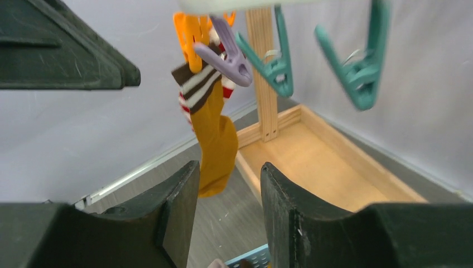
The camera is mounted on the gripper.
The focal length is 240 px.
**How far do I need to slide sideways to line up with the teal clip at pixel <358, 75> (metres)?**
Roughly 0.069 m to the right for the teal clip at pixel <358, 75>.

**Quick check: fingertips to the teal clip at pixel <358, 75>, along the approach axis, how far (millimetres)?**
I'd say 23 mm.

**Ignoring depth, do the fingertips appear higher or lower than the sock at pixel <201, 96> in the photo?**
The fingertips are lower in the photo.

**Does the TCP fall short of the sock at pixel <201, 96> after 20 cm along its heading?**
no

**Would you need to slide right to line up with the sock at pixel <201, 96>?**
no

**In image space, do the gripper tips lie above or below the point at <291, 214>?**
In the photo, the gripper tips are above the point at <291, 214>.

